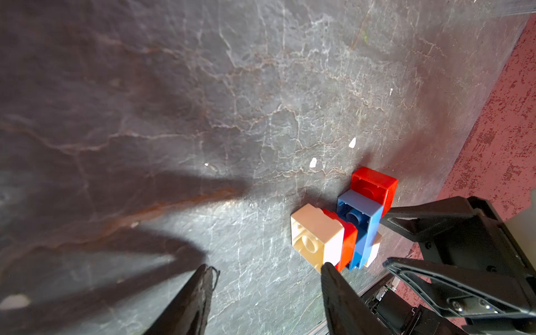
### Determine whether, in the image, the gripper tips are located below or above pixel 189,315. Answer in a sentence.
In the image, the gripper tips are above pixel 189,315.

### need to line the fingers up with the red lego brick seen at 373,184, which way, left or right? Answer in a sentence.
To grasp the red lego brick seen at 373,184, the jaws have to slide right.

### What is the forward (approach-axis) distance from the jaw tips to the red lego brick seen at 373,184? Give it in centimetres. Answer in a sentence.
To be level with the red lego brick seen at 373,184, the gripper must still advance 7.6 cm.

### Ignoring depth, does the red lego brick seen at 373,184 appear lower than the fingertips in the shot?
No.

